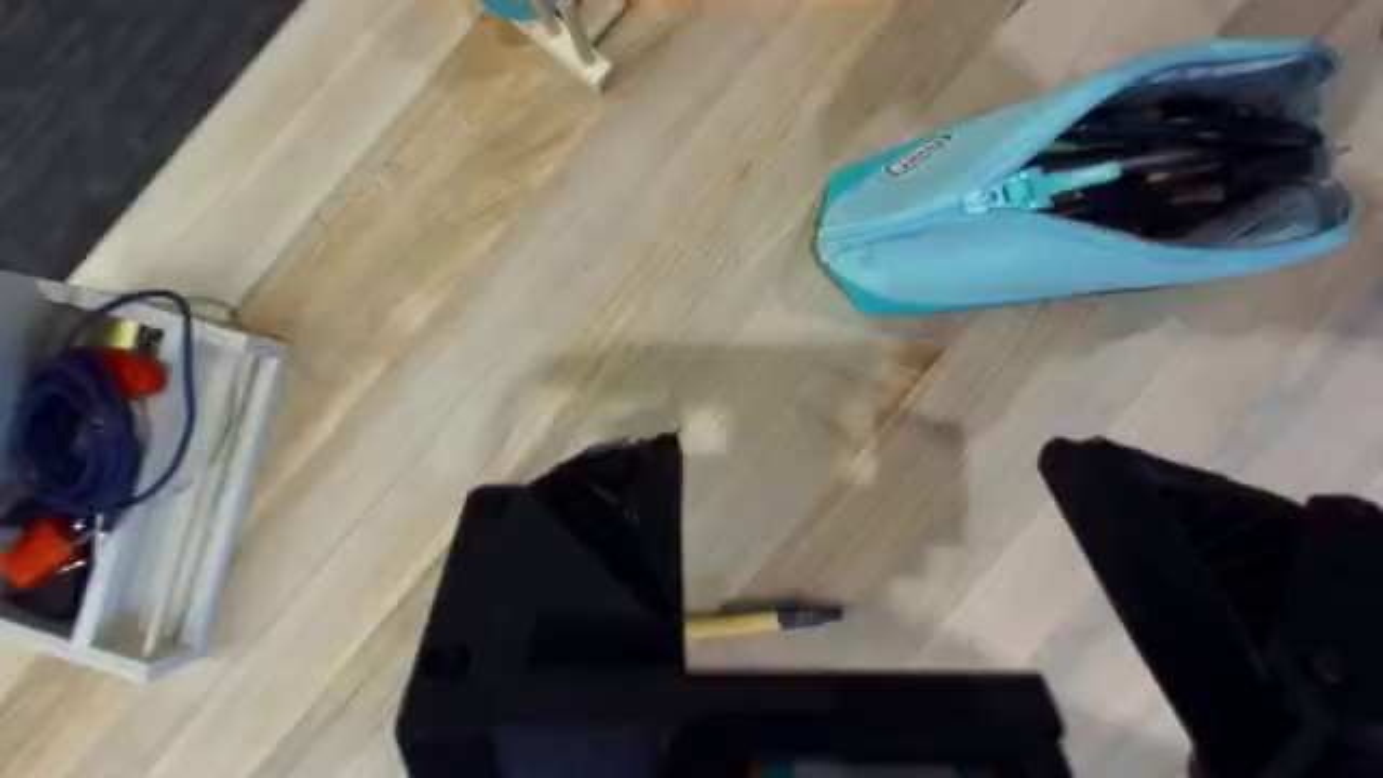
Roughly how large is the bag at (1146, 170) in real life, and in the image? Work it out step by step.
Real size ≈ 23.2 cm
Edges: (819, 225), (1324, 141)
Size in pixels = √((1324 - 819)² + (225 - 141)²) = 512 px
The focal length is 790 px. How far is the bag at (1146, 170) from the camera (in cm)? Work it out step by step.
Distance from the camera = focal length × real size / size in pixels = 790 × 23.2 / 512 = 35.8 cm
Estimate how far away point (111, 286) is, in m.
0.453
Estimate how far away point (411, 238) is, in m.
0.442
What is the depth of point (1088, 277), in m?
0.358
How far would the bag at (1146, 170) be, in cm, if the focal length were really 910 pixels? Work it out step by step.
Distance from the camera = focal length × real size / size in pixels = 910 × 23.2 / 512 = 41.2 cm
